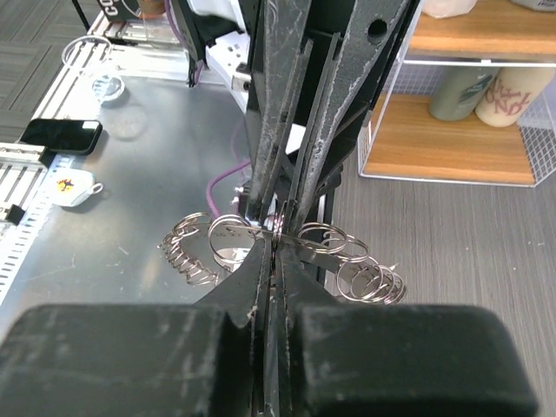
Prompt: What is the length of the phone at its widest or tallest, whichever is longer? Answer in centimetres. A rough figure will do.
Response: Approximately 14 cm.

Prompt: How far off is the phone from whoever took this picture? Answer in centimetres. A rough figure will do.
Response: Approximately 62 cm.

